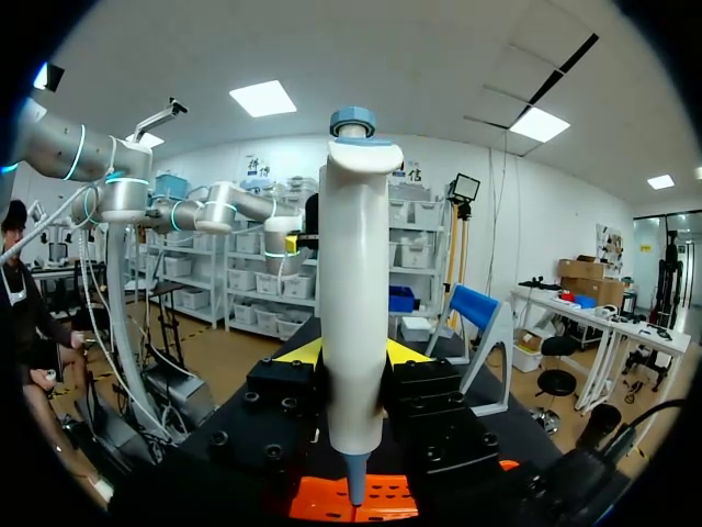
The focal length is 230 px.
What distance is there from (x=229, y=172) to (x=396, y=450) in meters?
3.608

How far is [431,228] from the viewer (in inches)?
84.21

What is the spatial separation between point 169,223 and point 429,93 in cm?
228.4

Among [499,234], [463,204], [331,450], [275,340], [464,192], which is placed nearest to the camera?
[331,450]

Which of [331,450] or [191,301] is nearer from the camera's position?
[331,450]

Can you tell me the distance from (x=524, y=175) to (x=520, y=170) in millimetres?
93

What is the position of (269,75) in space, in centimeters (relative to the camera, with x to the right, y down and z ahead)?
(-79.7, -167.2, 153.5)

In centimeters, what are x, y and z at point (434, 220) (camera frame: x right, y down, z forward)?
(76.7, -35.5, 213.5)

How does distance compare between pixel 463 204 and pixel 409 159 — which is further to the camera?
pixel 409 159

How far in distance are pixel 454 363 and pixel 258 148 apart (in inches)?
133.43

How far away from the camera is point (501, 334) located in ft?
1.213

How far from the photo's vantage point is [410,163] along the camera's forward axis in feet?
8.753

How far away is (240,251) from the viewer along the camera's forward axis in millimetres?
2426

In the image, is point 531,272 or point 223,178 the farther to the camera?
point 223,178

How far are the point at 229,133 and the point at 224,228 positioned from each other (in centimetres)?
290.0

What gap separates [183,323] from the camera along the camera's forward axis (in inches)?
90.23

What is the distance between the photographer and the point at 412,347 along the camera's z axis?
0.804 meters

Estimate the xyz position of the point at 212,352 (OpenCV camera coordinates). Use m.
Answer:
(-1.408, 0.944, 1.812)

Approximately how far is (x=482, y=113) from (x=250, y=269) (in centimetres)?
333.6

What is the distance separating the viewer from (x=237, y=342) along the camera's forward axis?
217.8cm

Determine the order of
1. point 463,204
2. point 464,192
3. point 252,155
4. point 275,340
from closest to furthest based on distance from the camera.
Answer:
point 464,192, point 463,204, point 275,340, point 252,155

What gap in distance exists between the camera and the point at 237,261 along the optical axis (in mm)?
2825

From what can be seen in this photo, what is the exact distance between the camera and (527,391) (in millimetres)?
1349
